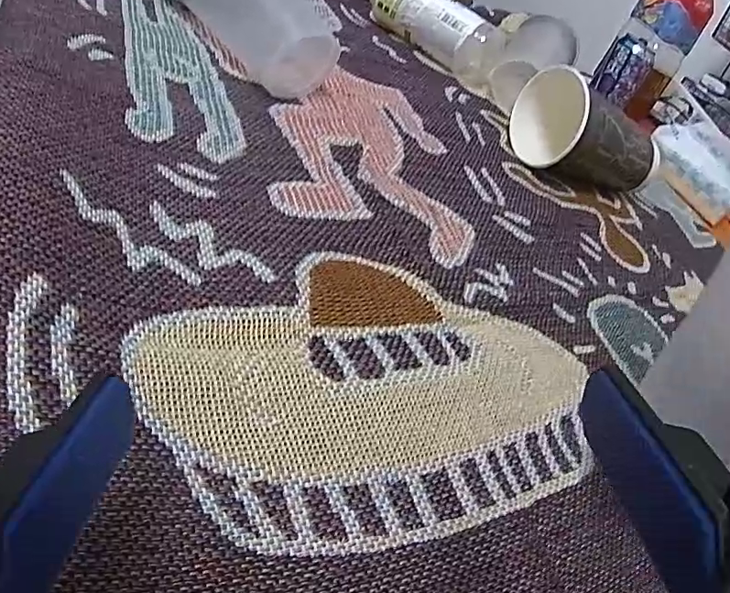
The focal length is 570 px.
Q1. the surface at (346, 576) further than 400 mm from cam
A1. no

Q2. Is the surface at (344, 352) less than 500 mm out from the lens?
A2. yes

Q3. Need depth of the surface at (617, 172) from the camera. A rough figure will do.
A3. roughly 454 mm

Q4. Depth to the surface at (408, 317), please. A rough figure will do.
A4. roughly 265 mm

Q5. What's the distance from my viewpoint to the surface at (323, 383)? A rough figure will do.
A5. roughly 220 mm

